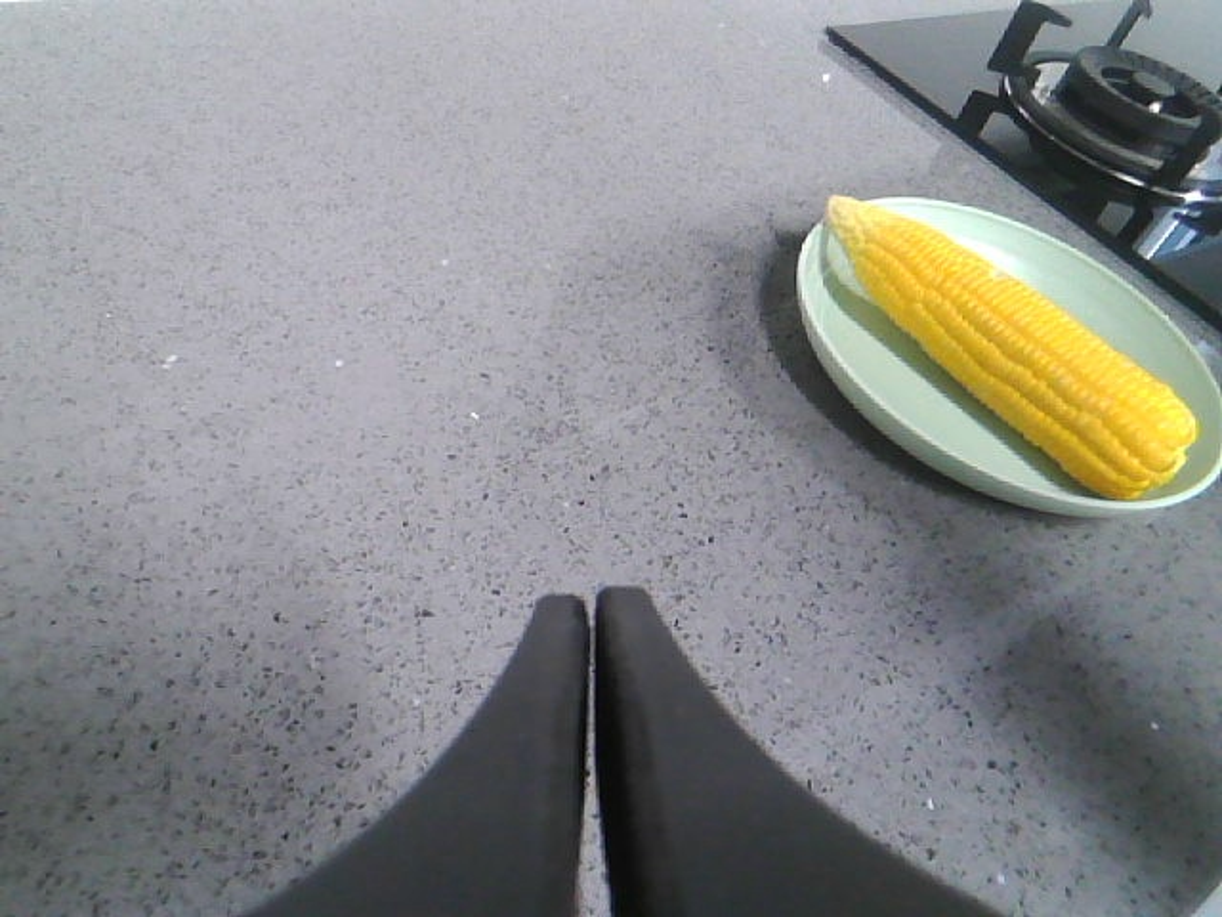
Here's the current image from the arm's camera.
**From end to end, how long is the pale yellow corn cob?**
0.176 m.

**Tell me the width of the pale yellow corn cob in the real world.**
0.048 m.

